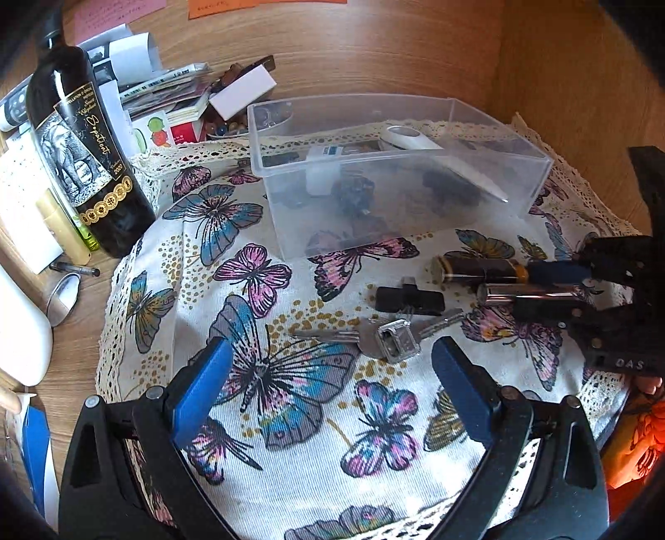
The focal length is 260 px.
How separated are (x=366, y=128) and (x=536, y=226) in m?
0.23

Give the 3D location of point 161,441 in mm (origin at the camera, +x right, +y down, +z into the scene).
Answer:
(-45, 46, 44)

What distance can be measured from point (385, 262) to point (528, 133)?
1.333ft

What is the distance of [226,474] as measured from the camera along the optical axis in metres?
0.09

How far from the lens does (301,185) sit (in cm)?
12.4

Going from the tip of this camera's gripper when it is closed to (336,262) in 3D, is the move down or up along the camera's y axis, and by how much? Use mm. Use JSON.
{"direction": "up", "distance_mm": 39}

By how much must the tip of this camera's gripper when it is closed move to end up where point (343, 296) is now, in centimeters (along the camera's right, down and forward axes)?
(0.7, -1.7, 2.3)

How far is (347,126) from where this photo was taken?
27.5 centimetres

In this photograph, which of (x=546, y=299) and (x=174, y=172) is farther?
(x=174, y=172)

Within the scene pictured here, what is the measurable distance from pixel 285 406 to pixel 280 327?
1.81 inches

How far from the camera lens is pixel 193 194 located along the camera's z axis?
0.681 ft

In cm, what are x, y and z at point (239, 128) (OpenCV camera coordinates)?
(-10.0, -15.0, 23.2)

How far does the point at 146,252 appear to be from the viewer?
17.3 centimetres

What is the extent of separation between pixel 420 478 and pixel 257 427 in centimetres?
8.5

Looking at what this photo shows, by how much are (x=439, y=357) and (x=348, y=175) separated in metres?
0.10

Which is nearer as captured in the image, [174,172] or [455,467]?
[455,467]

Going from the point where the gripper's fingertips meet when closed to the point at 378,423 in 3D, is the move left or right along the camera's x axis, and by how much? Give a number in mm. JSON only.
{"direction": "right", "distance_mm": 23}

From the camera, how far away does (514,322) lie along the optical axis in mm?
140

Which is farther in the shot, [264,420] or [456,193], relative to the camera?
[456,193]

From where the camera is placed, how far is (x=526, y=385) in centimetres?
11.1

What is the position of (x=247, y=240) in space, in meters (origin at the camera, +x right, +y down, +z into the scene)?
(-0.062, -0.020, 0.179)

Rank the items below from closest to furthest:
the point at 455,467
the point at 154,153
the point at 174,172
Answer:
1. the point at 455,467
2. the point at 154,153
3. the point at 174,172

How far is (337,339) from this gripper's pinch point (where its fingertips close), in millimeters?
9

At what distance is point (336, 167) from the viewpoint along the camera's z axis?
0.12m

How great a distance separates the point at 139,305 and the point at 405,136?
28.0 cm

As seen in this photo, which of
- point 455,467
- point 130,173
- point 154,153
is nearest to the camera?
point 455,467

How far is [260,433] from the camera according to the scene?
0.336 ft
